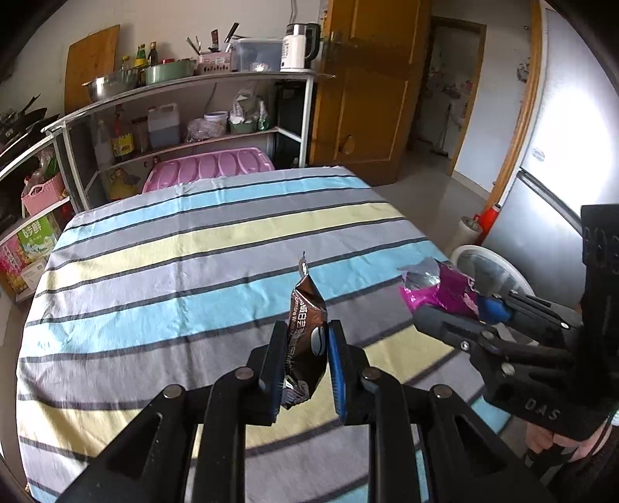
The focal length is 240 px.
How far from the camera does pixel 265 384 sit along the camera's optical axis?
0.076 meters

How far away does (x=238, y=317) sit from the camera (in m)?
0.201

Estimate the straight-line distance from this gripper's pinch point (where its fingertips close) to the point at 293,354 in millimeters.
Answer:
24

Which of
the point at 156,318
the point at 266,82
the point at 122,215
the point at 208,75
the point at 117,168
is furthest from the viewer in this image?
the point at 266,82

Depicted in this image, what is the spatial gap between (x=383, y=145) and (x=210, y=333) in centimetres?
156.3

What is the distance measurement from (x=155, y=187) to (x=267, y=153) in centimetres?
75.2

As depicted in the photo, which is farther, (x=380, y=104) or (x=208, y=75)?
(x=380, y=104)

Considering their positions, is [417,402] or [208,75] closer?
[417,402]

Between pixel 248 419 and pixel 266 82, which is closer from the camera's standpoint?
pixel 248 419

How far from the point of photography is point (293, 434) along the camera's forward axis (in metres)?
0.136

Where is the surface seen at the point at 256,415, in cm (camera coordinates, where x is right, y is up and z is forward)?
(-1.6, -4.9, 6.6)

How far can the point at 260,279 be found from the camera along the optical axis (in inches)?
9.23

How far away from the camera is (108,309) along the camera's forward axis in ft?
0.594

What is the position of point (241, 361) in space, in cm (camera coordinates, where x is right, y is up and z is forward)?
(-5.1, -7.5, 17.3)

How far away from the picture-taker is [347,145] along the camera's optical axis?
4.043 ft

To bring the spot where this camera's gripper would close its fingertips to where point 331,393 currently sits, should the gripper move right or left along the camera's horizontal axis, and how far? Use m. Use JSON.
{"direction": "right", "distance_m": 0.019}

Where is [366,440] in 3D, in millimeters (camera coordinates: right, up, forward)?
(43, -125, 134)

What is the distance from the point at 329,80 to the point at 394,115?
55.6 centimetres

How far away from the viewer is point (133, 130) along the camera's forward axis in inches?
29.49

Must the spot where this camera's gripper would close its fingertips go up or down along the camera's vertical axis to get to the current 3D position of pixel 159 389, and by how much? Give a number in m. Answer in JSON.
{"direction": "down", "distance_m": 0.062}

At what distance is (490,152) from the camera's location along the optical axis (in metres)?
1.664

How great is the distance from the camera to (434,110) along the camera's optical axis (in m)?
2.476

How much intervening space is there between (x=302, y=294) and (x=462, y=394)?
0.176 m

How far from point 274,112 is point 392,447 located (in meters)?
1.414

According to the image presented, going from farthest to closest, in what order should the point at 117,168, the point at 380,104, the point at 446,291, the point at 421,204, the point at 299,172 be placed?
the point at 421,204
the point at 380,104
the point at 117,168
the point at 299,172
the point at 446,291

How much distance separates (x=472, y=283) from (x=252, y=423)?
0.444 ft

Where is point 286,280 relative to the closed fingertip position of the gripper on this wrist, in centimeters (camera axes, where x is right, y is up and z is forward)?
(-1.9, 2.0, 10.6)
